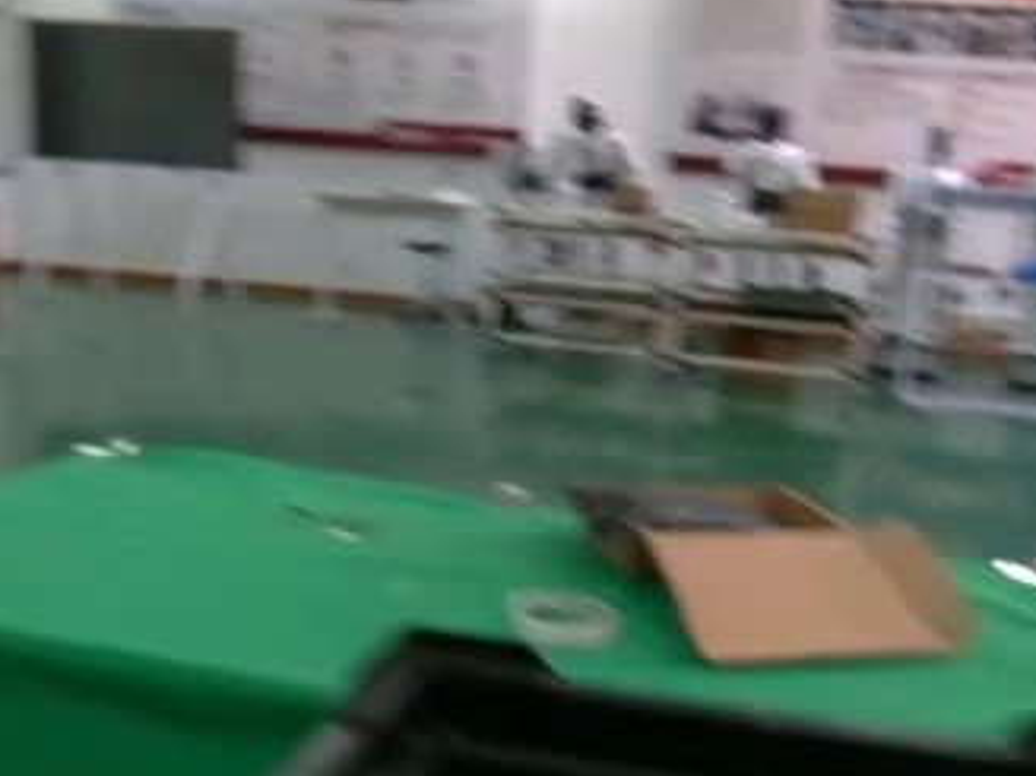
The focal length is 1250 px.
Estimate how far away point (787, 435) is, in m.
5.600
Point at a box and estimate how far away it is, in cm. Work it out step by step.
Position in the image: (774, 584)
Endpoints: (634, 578), (948, 568)
Apparent size = √((948 - 634)² + (578 - 568)²) = 314 px
Physical size ≈ 30.2 cm
Distance from the camera = focal length × physical size / apparent size = 1250 × 30.2 / 314 = 120.2 cm
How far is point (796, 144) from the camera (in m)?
6.669
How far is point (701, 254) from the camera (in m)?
6.627
